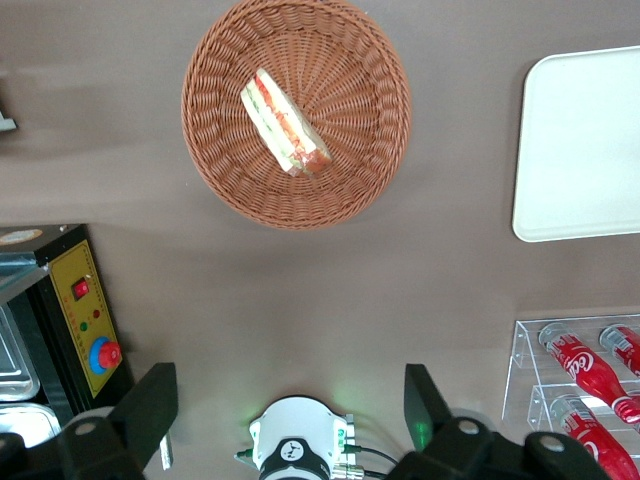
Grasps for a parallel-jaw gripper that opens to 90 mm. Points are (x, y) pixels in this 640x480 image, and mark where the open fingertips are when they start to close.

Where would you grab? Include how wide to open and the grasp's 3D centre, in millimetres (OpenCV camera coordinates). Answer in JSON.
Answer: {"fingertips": [[265, 154], [305, 111]], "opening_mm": 70, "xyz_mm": [-44, -133, 460]}

